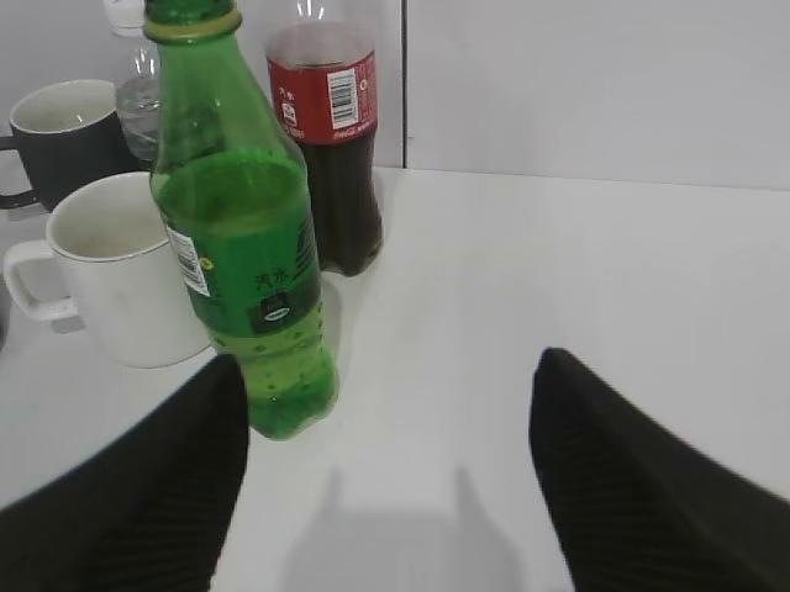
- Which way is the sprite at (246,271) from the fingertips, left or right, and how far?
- Left 2.0 in
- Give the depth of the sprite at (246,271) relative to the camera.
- About 8.8 in
